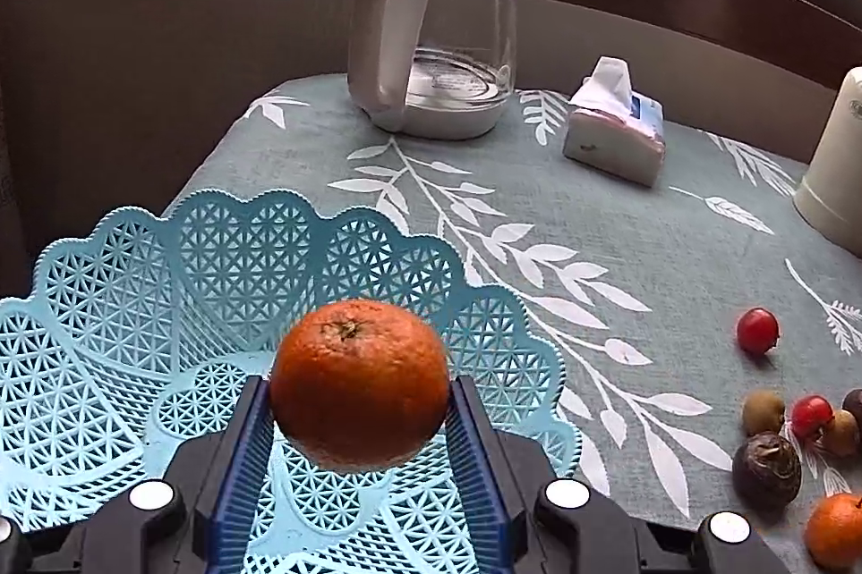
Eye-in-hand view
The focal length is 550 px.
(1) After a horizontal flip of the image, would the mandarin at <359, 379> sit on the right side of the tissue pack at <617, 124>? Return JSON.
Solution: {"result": "yes"}
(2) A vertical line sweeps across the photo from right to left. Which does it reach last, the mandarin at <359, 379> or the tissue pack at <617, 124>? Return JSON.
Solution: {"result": "the mandarin"}
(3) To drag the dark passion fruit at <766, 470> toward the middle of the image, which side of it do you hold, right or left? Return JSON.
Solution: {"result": "left"}
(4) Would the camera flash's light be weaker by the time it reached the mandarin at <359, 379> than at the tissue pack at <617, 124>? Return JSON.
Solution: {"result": "no"}
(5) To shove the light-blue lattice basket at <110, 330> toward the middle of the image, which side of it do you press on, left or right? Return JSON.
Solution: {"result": "left"}
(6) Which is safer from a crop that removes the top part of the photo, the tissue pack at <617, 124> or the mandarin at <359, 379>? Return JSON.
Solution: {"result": "the mandarin"}
